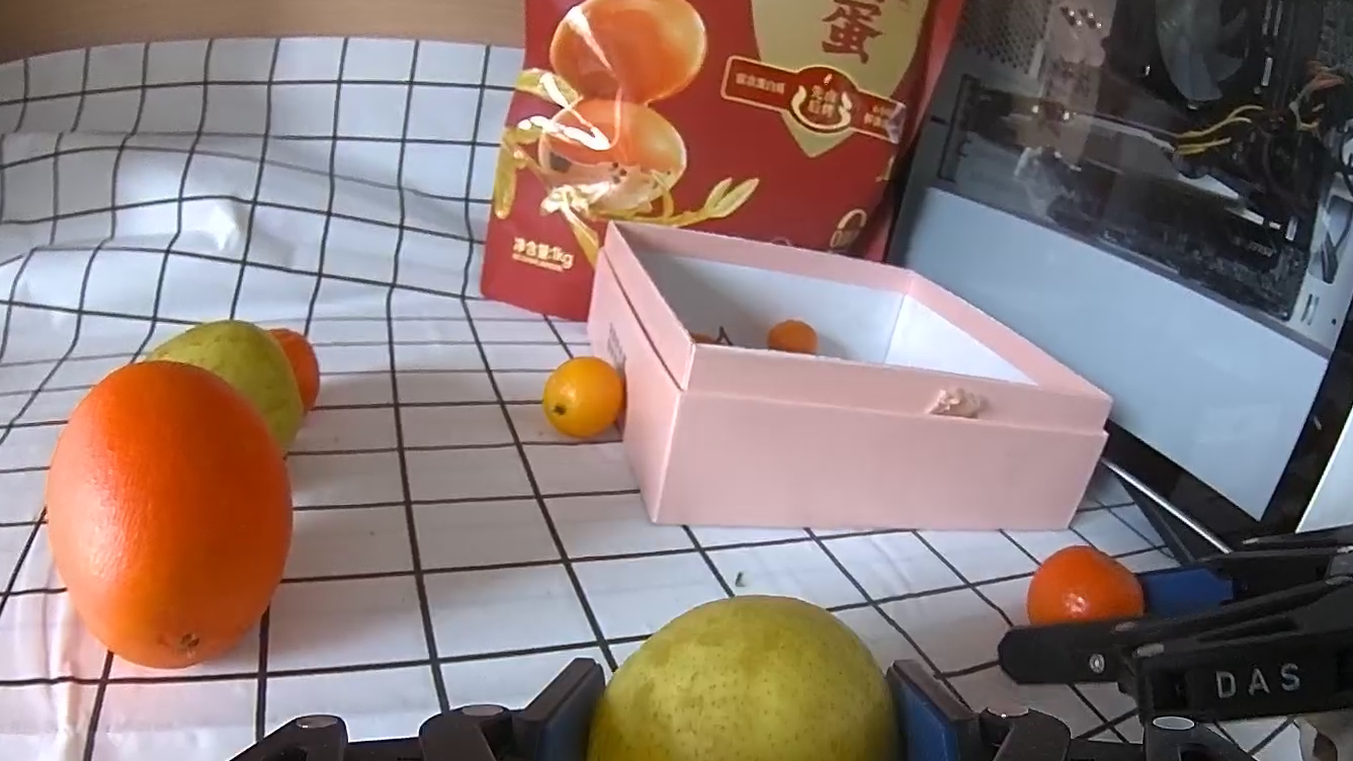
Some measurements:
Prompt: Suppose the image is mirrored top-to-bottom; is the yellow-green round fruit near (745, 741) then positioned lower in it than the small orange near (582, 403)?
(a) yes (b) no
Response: b

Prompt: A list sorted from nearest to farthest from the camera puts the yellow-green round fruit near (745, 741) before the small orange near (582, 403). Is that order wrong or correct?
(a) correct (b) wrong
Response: a

